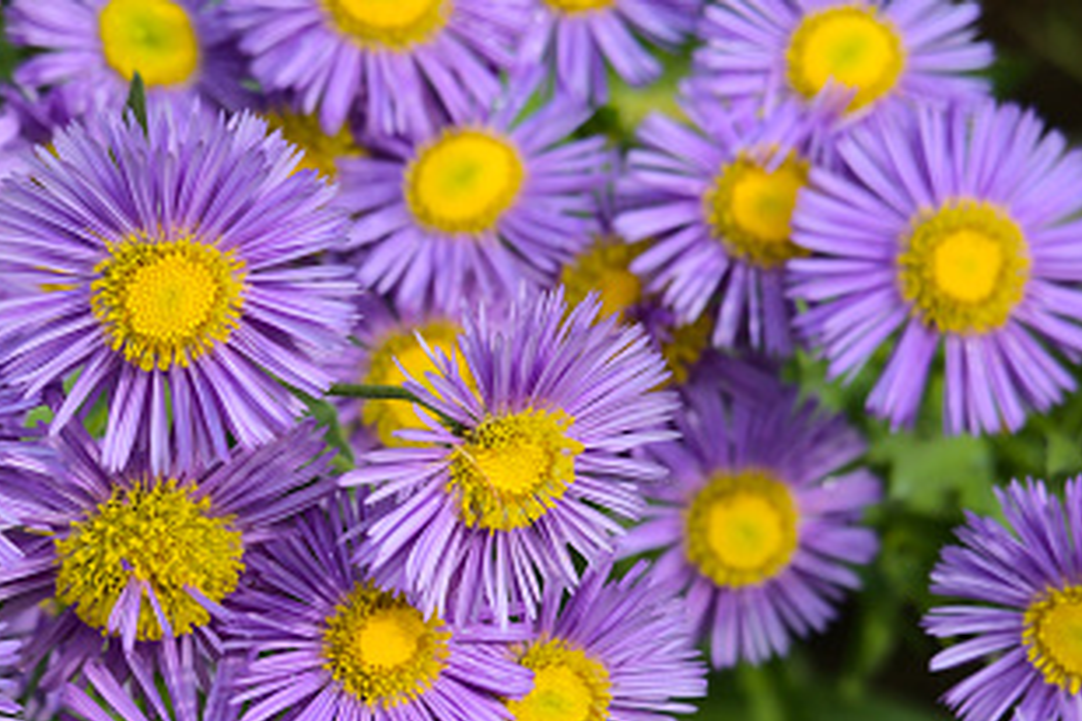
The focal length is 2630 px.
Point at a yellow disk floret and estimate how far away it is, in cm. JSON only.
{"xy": [152, 558], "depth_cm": 24.4}
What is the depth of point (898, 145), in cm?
27.5
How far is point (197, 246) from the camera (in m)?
0.243
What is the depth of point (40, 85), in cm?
28.1
